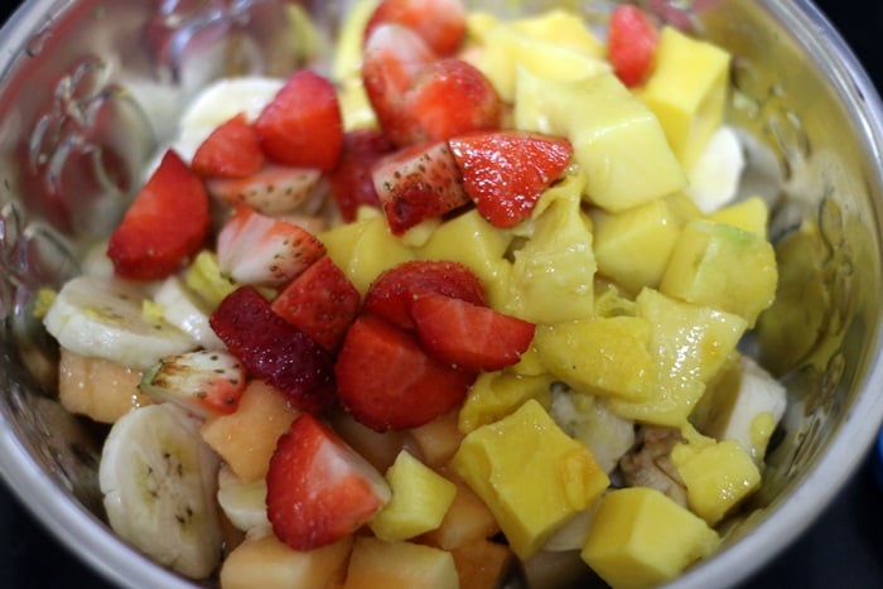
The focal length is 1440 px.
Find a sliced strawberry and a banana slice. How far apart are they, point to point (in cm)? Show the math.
Sliced strawberry: at (394, 377), depth ≈ 27.5 cm
Banana slice: at (163, 488), depth ≈ 27.9 cm
Offset in the image plane ≈ 5.0 cm
Depth offset = 27.9 − 27.5 = 0.4 cm
Distance = √(offset in the image plane² + depth offset²) = √(5.0² + 0.4²) = 5.0 cm
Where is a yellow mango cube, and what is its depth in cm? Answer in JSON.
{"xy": [529, 474], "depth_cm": 27.2}
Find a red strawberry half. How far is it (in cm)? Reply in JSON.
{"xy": [319, 487], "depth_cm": 26.2}
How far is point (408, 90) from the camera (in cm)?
32.6
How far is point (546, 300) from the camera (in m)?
0.287
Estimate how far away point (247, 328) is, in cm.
28.4
